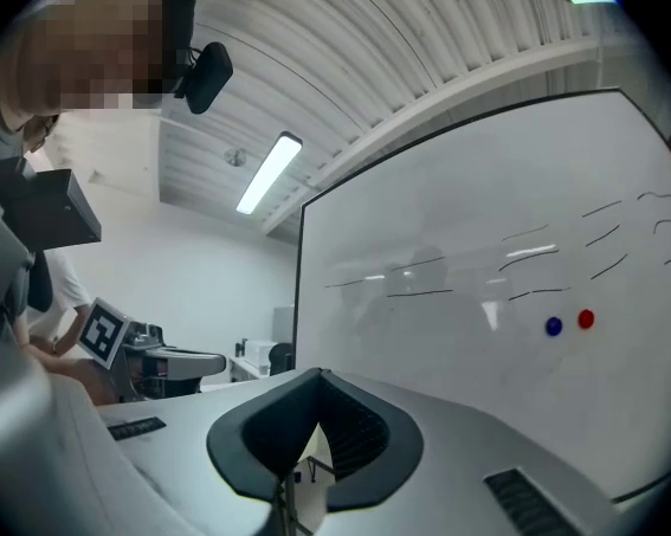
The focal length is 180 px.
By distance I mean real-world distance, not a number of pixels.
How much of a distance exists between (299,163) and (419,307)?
2.129 metres

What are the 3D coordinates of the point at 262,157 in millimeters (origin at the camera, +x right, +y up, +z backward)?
(-758, 1175, -1643)

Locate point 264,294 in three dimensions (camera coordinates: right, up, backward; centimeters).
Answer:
(-116.1, -42.3, -276.9)

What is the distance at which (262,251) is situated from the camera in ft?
9.592

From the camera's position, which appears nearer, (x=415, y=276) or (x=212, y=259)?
(x=415, y=276)

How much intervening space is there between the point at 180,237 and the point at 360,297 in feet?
9.246

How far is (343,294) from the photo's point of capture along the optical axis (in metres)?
0.481

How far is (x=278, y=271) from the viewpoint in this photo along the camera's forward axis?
3.050m

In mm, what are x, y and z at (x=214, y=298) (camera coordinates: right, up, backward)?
(-1728, -431, -2223)

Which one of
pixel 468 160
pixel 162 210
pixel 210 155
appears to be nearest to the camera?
pixel 468 160

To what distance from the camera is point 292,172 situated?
80.04 inches

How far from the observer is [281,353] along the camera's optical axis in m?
1.159

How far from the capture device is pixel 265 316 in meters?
2.689

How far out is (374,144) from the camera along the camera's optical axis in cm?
152.5

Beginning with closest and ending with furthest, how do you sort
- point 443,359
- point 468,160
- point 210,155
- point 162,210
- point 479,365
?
point 479,365
point 443,359
point 468,160
point 210,155
point 162,210

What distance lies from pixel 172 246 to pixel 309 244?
2.531 m

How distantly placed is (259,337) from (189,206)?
2.338 m

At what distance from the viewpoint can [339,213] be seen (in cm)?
57.4

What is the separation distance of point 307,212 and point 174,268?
240.9 cm

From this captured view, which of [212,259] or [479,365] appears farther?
[212,259]

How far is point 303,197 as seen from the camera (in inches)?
87.16

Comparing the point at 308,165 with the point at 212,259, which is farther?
the point at 212,259

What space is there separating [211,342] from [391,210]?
8.925ft
